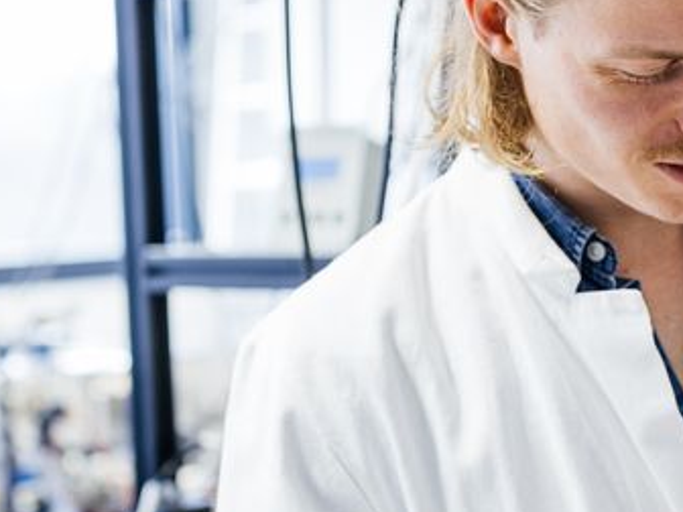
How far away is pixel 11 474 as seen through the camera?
8.15ft

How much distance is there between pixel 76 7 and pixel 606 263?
337 cm

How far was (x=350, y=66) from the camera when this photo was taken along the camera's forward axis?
169 inches

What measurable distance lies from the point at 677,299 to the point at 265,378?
0.30 metres

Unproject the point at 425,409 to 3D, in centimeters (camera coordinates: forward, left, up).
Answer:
(107, -6, -10)

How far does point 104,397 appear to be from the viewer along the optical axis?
90.8 inches

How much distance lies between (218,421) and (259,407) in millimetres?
1293

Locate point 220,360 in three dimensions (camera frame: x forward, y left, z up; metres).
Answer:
(2.47, 0.18, -0.16)

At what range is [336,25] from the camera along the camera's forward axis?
4.36 meters

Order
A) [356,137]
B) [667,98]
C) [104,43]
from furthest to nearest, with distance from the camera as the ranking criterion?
1. [104,43]
2. [356,137]
3. [667,98]

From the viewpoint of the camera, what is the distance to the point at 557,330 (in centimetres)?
107

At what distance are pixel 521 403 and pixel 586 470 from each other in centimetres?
6

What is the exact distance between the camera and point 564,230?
1115 millimetres

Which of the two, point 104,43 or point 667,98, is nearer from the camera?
point 667,98

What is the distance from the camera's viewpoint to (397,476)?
1.06 metres

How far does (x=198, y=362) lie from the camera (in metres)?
2.44

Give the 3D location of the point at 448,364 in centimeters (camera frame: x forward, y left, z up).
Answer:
(108, -7, -7)

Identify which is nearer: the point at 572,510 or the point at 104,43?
the point at 572,510

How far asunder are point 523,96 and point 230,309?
6.44 ft

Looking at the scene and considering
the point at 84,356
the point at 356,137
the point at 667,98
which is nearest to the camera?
the point at 667,98

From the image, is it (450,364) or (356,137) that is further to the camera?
(356,137)

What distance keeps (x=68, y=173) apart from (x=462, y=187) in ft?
11.1

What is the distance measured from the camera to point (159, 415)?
76.7 inches
